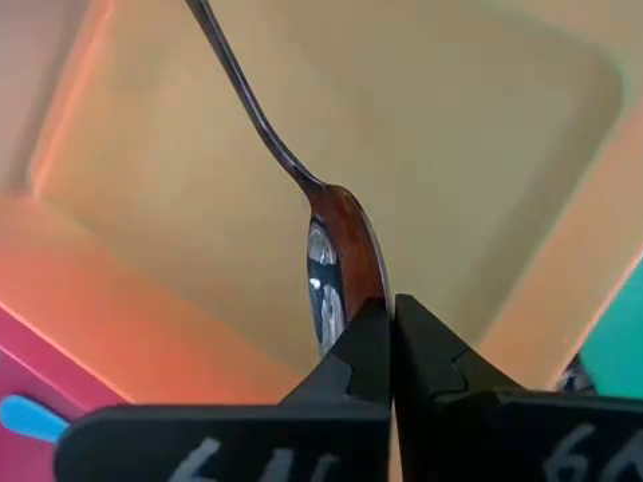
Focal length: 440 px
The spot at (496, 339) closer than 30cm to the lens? yes
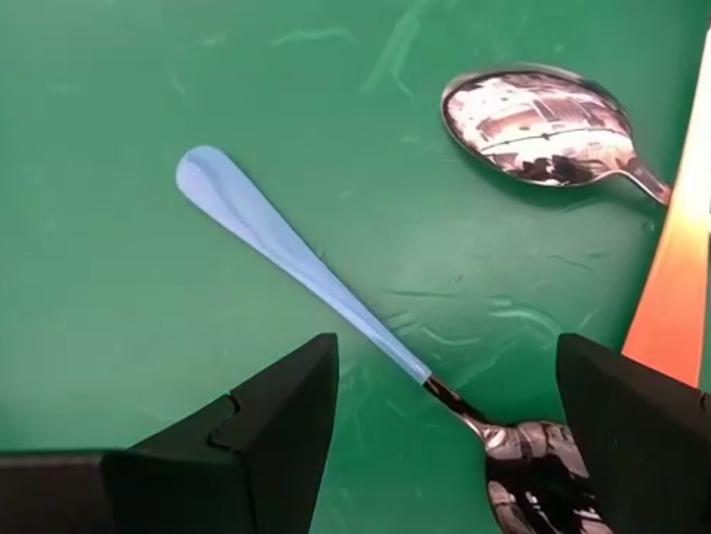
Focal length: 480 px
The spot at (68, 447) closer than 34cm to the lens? yes
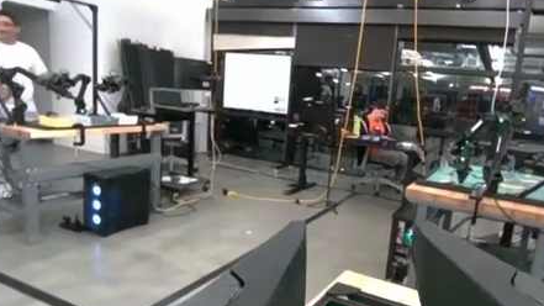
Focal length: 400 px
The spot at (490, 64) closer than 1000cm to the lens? yes
